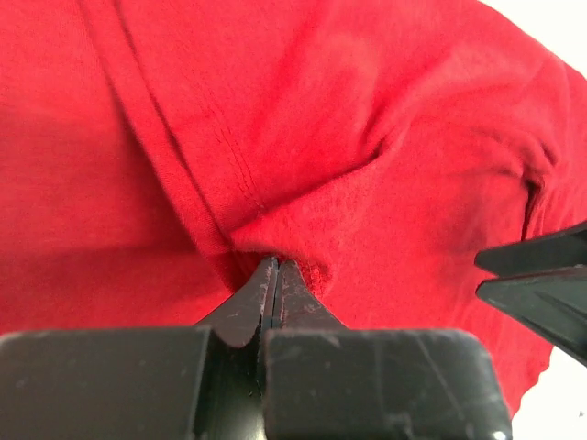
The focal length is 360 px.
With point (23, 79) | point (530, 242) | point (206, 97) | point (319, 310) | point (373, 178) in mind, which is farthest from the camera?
point (530, 242)

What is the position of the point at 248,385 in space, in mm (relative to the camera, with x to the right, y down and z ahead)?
(-8, 25, 57)

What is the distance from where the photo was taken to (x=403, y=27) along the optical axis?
8.73 inches

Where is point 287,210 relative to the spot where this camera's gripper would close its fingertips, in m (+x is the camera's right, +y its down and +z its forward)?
(0.002, -0.024, 0.030)

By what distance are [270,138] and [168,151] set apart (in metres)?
0.05

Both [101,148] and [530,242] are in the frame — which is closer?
[101,148]

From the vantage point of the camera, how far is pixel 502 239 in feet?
1.12

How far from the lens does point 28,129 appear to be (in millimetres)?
128

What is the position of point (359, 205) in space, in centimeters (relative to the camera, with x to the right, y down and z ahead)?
(3.8, -1.2, 21.6)

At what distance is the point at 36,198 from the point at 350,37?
17.3cm

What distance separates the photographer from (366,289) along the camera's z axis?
242 millimetres

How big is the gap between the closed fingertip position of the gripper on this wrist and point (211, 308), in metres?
0.05

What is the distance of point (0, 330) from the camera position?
0.14 metres

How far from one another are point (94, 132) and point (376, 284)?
0.19m

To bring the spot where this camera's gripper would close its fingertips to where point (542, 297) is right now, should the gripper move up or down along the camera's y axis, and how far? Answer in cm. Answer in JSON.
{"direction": "down", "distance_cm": 3.0}

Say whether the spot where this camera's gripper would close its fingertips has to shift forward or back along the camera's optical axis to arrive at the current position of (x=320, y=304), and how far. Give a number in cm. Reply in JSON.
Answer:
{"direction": "back", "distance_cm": 5.6}

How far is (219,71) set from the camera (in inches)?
6.48

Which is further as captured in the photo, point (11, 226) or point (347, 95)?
point (347, 95)

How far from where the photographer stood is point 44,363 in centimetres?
3.3

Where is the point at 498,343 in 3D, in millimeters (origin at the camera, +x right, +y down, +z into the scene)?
(216, 126, 379)

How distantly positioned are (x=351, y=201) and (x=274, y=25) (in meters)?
0.10

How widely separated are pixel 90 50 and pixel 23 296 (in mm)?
97

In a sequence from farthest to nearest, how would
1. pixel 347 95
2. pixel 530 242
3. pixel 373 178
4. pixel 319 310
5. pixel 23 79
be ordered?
1. pixel 530 242
2. pixel 373 178
3. pixel 347 95
4. pixel 23 79
5. pixel 319 310

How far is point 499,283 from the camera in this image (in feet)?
0.79

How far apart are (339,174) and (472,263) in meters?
0.18

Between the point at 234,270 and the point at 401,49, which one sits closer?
the point at 234,270

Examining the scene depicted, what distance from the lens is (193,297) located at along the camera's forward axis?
17.4 centimetres
